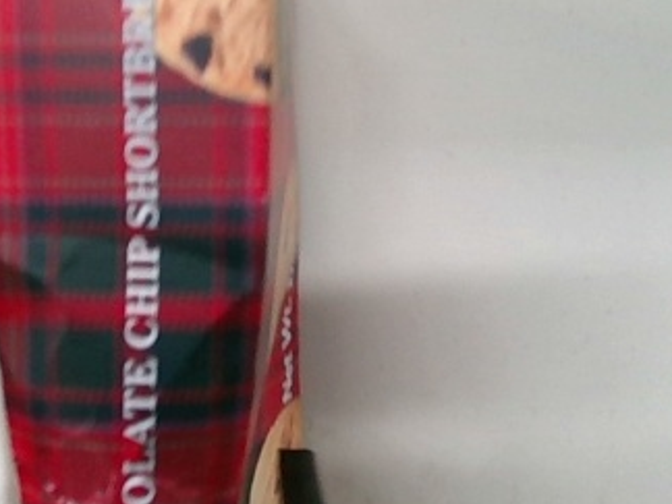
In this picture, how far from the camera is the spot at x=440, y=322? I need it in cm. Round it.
20 centimetres
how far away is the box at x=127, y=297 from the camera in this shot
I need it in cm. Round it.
10 centimetres
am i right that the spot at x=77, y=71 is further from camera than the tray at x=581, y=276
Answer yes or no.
No
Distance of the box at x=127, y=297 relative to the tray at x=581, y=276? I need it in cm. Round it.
13 centimetres
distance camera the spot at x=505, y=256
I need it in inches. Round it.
8 inches
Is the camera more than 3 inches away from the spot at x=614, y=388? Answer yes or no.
Yes
